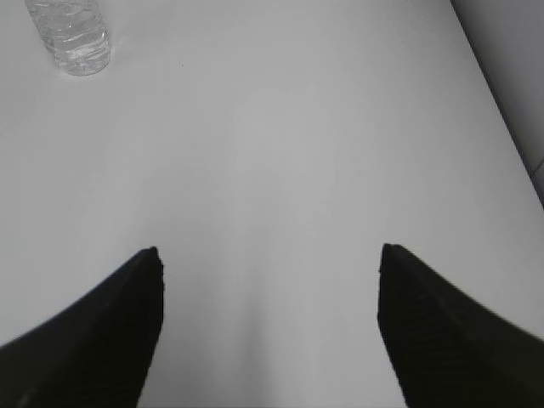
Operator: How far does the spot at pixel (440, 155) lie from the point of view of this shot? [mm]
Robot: about 469 millimetres
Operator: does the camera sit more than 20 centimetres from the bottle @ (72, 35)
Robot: yes
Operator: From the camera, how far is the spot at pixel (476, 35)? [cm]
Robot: about 62.8 centimetres
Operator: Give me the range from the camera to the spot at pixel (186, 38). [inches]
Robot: about 21.8 inches
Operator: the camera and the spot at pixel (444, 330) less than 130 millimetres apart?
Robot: yes
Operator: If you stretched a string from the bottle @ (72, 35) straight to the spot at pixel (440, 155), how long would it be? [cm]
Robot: about 42.8 centimetres
